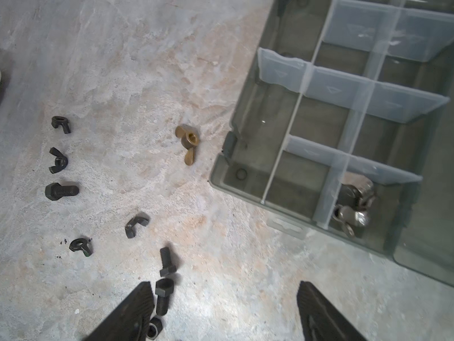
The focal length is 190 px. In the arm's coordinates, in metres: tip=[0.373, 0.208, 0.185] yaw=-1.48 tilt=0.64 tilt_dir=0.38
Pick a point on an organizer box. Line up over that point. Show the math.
Organizer box: pixel (227, 174)
Where the gripper would land: (247, 240)
Error right in the picture: about -0.027 m
Error up in the picture: about 0.084 m
Picture right, in the arm's axes = (cos(yaw), sin(yaw)) = (cos(-1.48), sin(-1.48)) = (0.091, -0.996)
Picture up, in the arm's axes = (-sin(yaw), cos(yaw)) = (0.996, 0.091)
Move = error right * picture right + error up * picture up = -0.027 * (0.091, -0.996) + 0.084 * (0.996, 0.091) = (0.081, 0.035) m
Goal = tip + move = (0.373, 0.208) + (0.081, 0.035) = (0.454, 0.243) m
Distance to move = sqrt(0.081^2 + 0.035^2) = 0.088 m
Lined up to begin with (within 0.02 m)? 0.088 >= 0.02, so no
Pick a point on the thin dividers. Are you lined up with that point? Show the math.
Thin dividers: pixel (341, 91)
Where the gripper would land: (247, 240)
Error right in the picture: about 0.111 m
Error up in the picture: about 0.161 m
Picture right, in the arm's axes = (cos(yaw), sin(yaw)) = (cos(-1.48), sin(-1.48)) = (0.091, -0.996)
Picture up, in the arm's axes = (-sin(yaw), cos(yaw)) = (0.996, 0.091)
Move = error right * picture right + error up * picture up = 0.111 * (0.091, -0.996) + 0.161 * (0.996, 0.091) = (0.170, -0.096) m
Goal = tip + move = (0.373, 0.208) + (0.170, -0.096) = (0.543, 0.112) m
Distance to move = sqrt(0.170^2 + (-0.096)^2) = 0.195 m
Lined up (within 0.02 m)? 0.195 >= 0.02, so no
